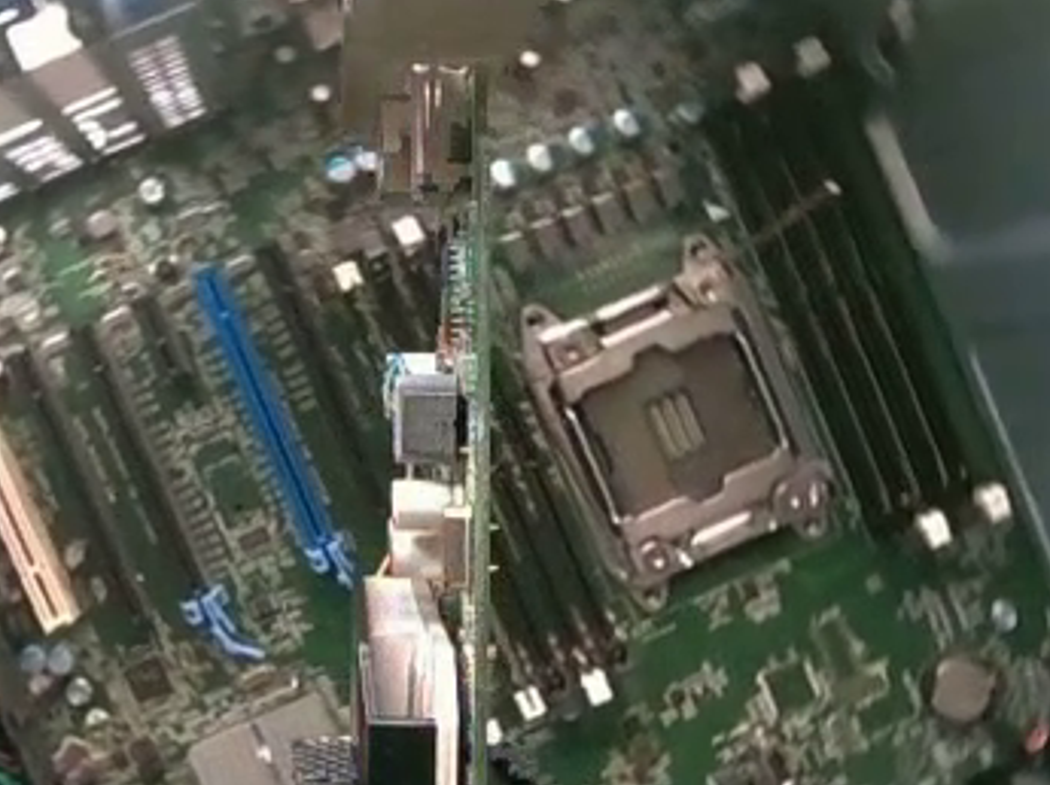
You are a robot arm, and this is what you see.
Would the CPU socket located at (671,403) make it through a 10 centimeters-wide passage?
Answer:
yep
